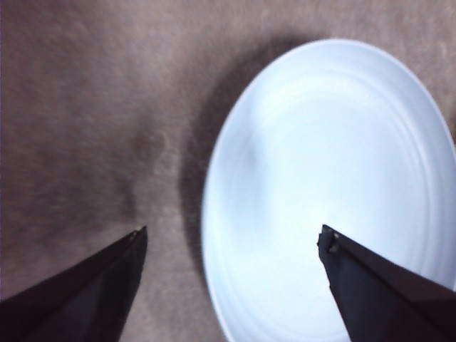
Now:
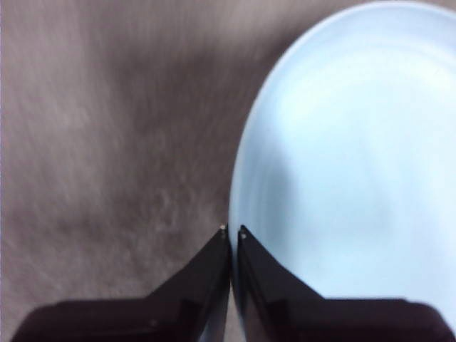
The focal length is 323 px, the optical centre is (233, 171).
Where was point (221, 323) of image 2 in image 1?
on the gripper
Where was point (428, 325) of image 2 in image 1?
on the gripper
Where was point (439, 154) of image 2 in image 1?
[380, 140]
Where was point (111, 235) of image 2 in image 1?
[101, 176]
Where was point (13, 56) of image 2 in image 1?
out of view
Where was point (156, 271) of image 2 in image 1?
[149, 219]
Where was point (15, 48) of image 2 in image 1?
out of view
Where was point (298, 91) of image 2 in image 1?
[301, 63]
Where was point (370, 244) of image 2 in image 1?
[331, 205]
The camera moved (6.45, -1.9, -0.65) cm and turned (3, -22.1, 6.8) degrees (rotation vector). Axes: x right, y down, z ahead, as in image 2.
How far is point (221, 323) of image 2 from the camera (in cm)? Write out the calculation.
Same point in image 1: it moves with the camera, so can't triangulate
Depth ≈ 10.2 cm
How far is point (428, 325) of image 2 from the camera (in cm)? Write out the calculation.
Same point in image 1: it moves with the camera, so can't triangulate
Depth ≈ 5.2 cm
